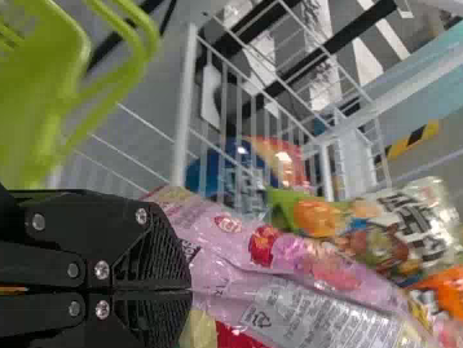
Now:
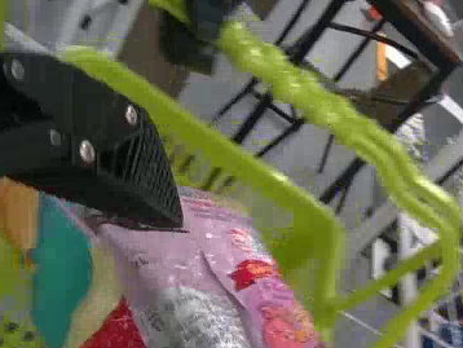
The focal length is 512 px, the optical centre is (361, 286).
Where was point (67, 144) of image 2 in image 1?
out of view
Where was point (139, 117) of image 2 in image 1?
out of view
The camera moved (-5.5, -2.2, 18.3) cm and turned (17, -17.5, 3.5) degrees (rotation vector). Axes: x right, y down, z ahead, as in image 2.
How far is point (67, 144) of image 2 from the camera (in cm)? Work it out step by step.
Same point in image 1: out of view, so can't triangulate
Depth ≈ 10.9 cm
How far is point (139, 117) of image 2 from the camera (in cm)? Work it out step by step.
Same point in image 1: out of view, so can't triangulate
Depth ≈ 13.3 cm
